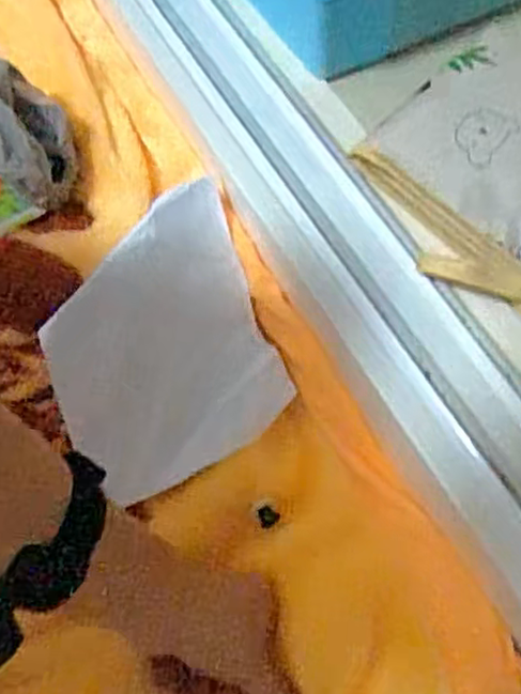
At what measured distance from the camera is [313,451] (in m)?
0.47

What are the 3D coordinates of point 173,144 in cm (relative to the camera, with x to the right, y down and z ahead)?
(-6.5, -15.5, 55.8)

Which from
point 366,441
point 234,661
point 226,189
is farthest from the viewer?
point 226,189

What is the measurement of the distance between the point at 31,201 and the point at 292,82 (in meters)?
0.20

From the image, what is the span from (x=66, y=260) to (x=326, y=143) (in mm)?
201

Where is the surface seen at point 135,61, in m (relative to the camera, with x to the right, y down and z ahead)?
(-0.097, -0.226, 0.579)

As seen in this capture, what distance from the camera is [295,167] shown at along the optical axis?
0.49 metres

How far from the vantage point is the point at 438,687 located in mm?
402

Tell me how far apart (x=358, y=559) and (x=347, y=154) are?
0.852 ft

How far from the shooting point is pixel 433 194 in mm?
451

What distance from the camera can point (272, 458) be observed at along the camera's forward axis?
47.8 centimetres

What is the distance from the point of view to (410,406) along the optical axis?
42.2 centimetres

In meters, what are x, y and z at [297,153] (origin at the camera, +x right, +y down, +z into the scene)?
(0.026, -0.133, 0.492)

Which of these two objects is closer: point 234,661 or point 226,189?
point 234,661

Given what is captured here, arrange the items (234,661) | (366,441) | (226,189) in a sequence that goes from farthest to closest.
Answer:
(226,189) > (366,441) > (234,661)

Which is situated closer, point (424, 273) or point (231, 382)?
point (424, 273)

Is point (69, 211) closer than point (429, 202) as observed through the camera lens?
No

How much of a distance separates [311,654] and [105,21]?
1.658 ft

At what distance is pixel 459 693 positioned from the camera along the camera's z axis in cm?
40.0

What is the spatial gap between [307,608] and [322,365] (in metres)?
0.15

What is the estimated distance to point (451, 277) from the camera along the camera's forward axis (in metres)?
0.44

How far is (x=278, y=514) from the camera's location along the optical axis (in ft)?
1.52

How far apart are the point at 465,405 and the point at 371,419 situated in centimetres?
7.4
